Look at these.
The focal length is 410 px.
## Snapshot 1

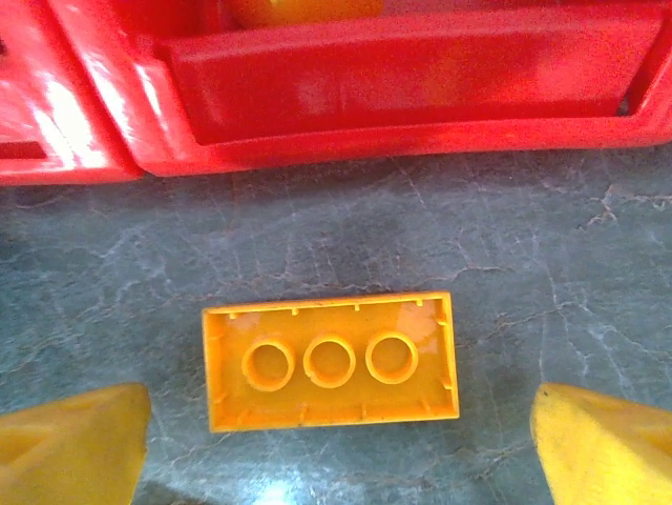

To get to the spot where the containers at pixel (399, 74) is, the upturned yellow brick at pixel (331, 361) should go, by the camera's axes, 0.5 in to the right, 2.5 in up and 1.2 in back.
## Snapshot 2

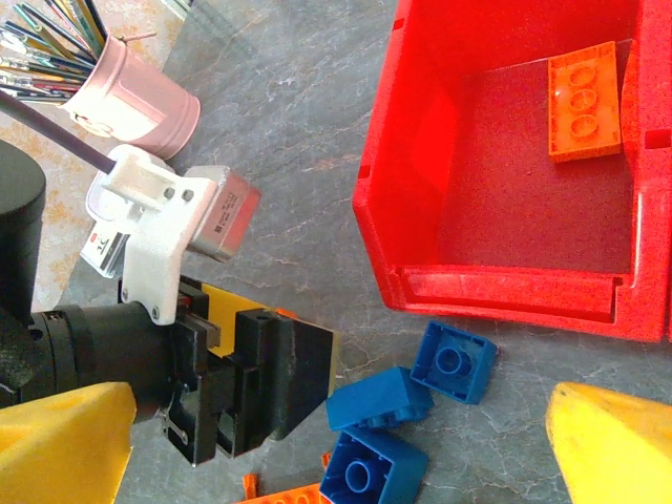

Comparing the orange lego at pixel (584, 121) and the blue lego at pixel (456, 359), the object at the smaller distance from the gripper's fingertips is the blue lego.
